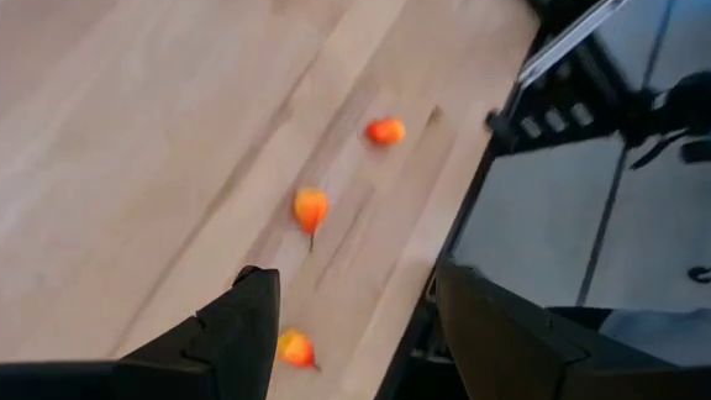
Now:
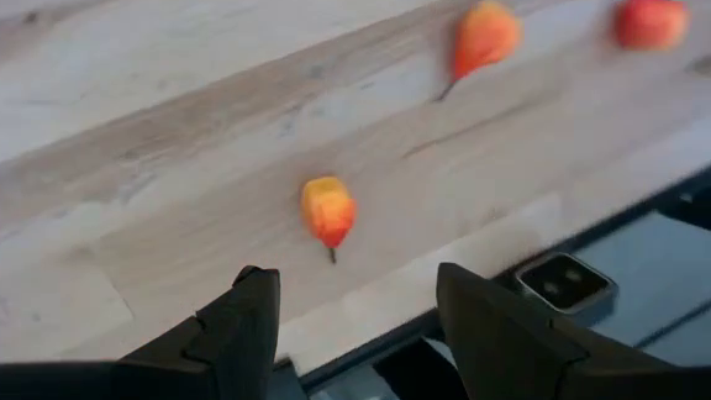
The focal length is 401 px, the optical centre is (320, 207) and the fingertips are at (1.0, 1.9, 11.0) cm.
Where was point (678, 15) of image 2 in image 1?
[395, 124]
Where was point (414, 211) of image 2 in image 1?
[343, 308]
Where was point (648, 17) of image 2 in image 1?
[382, 133]
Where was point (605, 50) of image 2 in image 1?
[378, 152]
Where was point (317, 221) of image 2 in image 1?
[294, 361]
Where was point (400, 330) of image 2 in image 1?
[388, 374]
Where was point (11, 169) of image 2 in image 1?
out of view
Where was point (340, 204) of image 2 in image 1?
[300, 342]
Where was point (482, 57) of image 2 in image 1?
[315, 220]
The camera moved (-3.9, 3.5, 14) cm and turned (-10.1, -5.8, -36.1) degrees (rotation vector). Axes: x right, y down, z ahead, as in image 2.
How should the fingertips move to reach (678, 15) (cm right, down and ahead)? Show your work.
Match in image 1: (395, 124)
Lens distortion: small
Corrected for the turn = (395, 124) rotated by (10.1, 5.8, 36.1) degrees = (499, 127)
Parallax in x = 499 - 678 = -179 px
Pixels from centre = 499 - 320 = 179 px
Depth = (focal length * move right - pixels from centre * move ahead) / parallax = (401 * (-3.9) - 179 * 14) / (-179) = (-1563.9 - 2506) / (-179) = -4069.9 / (-179) = 22.7 cm
Right of the camera: about 20.5 cm
Down from the camera: about -11.0 cm
From the fingertips = (right, down, depth) - fingertips = (20.5, -11.0, 22.7) - (1.0, 1.9, 11.0) = (19.5, -12.9, 11.7) cm
Would the fingertips close on that exact spot? no
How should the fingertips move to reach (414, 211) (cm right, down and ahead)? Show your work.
Match in image 1: (343, 308)
Lens distortion: small
Corrected for the turn = (343, 308) rotated by (10.1, 5.8, 36.1) degrees = (339, 246)
Parallax in x = 339 - 414 = -75 px
Pixels from centre = 339 - 320 = 19 px
Depth = (focal length * move right - pixels from centre * move ahead) / parallax = (401 * (-3.9) - 19 * 14) / (-75) = (-1563.9 - 266) / (-75) = -1829.9 / (-75) = 24.4 cm
Right of the camera = (x - centre x) * depth / focal length = (414 - 320) * 24.4 / 401 = 5.7 cm
Down from the camera = (y - centre y) * depth / focal length = (211 - 207) * 24.4 / 401 = 0.2 cm
From the fingertips = (right, down, depth) - fingertips = (5.7, 0.2, 24.4) - (1.0, 1.9, 11.0) = (4.7, -1.7, 13.4) cm
Would the fingertips close on that exact spot? no
